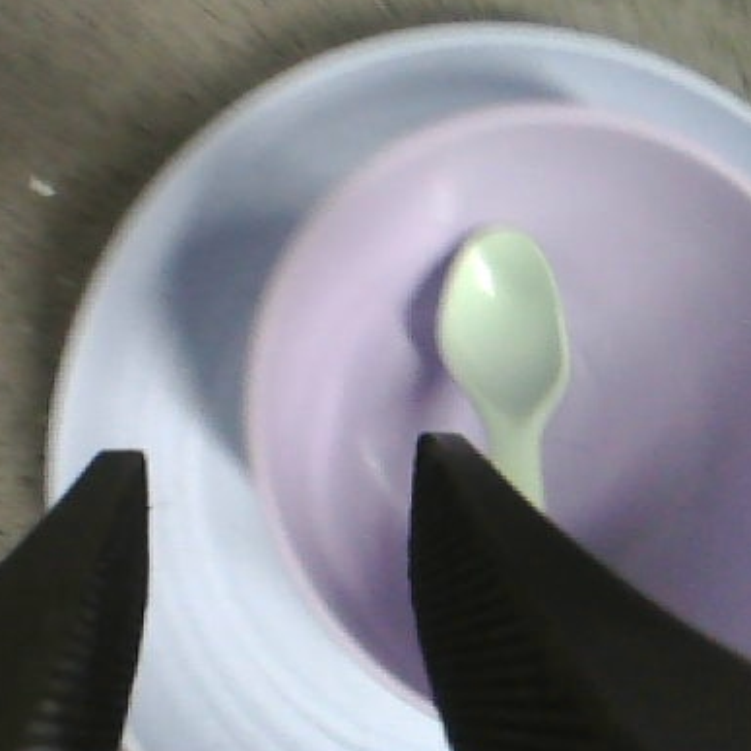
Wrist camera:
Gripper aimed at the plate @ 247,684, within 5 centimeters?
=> No
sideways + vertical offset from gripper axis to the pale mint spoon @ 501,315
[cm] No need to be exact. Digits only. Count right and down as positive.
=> (6, 3)
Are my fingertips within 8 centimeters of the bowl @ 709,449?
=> No
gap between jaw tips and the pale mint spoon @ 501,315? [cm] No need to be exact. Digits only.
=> 14
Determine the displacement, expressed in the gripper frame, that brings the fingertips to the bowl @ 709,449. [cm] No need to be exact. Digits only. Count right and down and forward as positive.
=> (11, 6, 11)
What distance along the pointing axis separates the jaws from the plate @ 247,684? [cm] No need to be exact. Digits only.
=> 8
